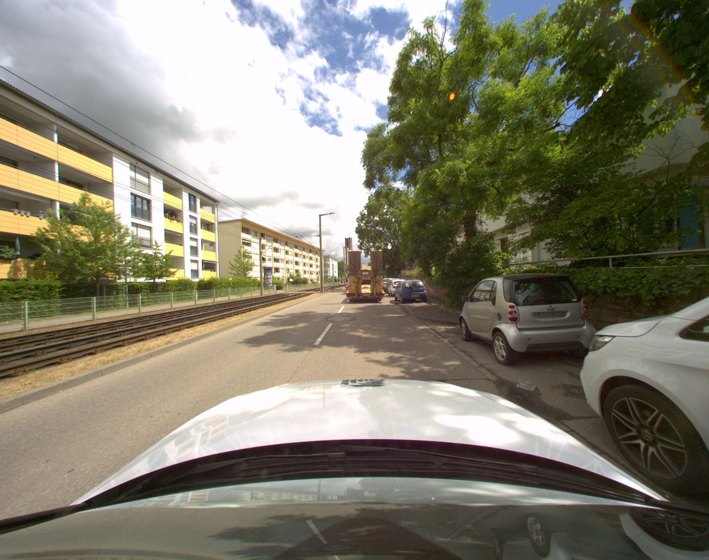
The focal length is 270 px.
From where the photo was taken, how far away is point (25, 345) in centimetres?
767

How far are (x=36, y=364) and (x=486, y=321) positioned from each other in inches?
365

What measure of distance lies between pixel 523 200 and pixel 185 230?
35.5 m

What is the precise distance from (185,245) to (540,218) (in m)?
35.4

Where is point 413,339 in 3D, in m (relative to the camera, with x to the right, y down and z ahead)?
(1.35, 1.52, 6.68)

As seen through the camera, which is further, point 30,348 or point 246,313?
point 246,313

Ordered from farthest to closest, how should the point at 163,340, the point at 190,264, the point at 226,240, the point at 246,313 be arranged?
the point at 226,240
the point at 190,264
the point at 246,313
the point at 163,340

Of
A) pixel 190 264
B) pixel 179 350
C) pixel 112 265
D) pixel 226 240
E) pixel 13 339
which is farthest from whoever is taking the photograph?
pixel 226 240

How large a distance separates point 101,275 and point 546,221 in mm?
25491

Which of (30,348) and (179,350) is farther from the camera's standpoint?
(30,348)

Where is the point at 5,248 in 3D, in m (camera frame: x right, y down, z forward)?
(-24.96, -2.07, 18.68)

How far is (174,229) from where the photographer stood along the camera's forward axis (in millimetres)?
30066

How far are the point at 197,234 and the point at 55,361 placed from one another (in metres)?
32.4

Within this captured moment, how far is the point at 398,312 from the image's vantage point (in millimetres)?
12268

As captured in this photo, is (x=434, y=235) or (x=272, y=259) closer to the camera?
(x=434, y=235)

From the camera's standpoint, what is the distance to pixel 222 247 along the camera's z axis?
5510 centimetres

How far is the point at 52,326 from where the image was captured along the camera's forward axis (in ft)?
35.5

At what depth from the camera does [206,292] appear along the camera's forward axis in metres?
32.0

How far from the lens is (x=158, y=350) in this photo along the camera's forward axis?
5.68m

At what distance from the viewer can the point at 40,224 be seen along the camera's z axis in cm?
1740

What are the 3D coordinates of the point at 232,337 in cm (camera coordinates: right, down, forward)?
(-354, 162, 741)

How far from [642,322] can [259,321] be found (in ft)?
33.4

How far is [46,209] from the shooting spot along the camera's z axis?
60.9 feet
